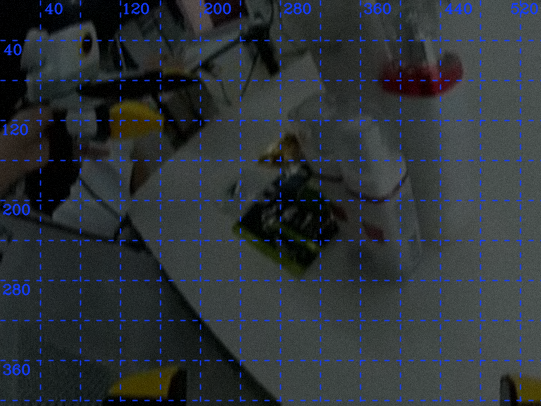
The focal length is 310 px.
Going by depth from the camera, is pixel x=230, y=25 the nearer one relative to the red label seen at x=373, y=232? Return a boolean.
false
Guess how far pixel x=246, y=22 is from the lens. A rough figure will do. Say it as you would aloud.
sixty-two centimetres
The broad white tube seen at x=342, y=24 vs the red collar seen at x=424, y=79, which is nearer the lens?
the red collar
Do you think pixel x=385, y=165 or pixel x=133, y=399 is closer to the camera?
pixel x=133, y=399
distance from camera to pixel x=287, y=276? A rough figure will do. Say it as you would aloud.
twenty-four centimetres
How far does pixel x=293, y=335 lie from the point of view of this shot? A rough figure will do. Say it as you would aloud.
twenty centimetres
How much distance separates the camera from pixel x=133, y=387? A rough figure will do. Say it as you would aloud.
eight centimetres
